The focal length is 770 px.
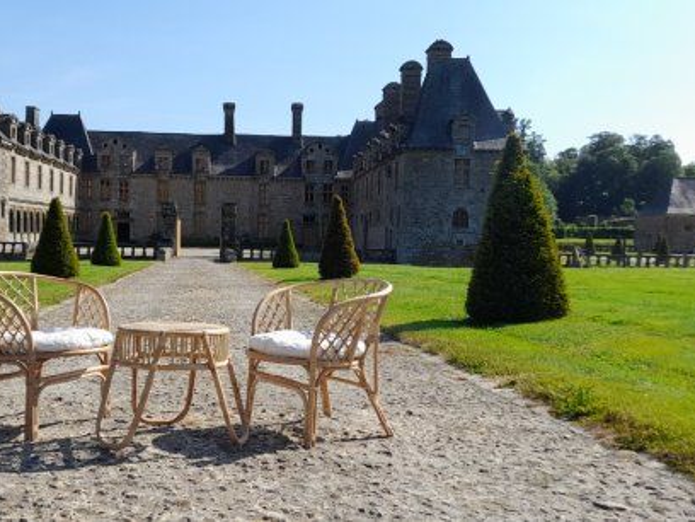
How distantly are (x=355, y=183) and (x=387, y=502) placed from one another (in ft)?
163

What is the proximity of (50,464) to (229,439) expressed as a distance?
3.94 feet

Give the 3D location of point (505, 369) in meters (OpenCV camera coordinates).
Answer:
(1.57, 1.09, 8.00)

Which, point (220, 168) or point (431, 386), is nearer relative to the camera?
point (431, 386)

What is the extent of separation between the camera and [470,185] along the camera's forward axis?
3795 cm

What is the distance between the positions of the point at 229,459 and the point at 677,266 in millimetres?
34197

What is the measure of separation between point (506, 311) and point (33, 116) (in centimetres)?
4446

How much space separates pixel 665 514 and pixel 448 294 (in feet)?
43.2

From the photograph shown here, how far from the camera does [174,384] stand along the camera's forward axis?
22.5 feet

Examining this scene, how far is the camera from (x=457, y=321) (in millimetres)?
12287

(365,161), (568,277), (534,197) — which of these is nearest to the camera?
(534,197)

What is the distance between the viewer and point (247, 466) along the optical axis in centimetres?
454

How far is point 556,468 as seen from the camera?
15.7ft

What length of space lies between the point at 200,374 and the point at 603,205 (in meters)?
80.2

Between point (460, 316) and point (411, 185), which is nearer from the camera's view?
point (460, 316)

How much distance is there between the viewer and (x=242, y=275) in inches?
985

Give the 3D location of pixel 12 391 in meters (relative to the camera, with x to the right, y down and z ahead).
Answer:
(-2.86, 1.12, 6.34)

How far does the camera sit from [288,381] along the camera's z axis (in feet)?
16.6

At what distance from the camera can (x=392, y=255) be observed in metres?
37.9

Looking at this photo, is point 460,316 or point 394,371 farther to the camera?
point 460,316

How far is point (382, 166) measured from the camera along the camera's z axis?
42894mm

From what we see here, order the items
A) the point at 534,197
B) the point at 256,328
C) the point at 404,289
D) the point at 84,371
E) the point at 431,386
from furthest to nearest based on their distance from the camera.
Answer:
the point at 404,289 → the point at 534,197 → the point at 431,386 → the point at 256,328 → the point at 84,371

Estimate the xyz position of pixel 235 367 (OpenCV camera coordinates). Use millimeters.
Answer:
(-1181, 1127, 8084)
